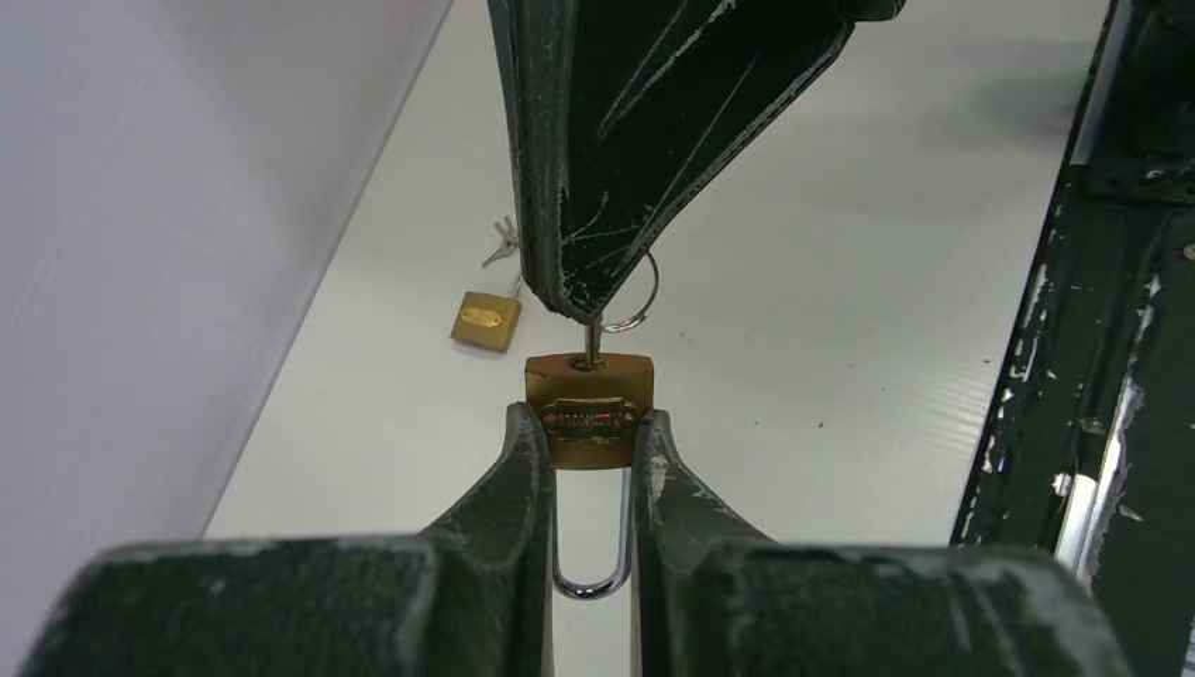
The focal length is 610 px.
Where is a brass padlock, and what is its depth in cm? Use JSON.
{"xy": [591, 402], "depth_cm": 13.6}
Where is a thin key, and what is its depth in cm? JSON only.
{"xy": [503, 229], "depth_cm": 63.7}
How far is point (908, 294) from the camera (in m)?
0.446
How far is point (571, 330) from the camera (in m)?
0.565
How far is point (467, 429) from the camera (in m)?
0.582
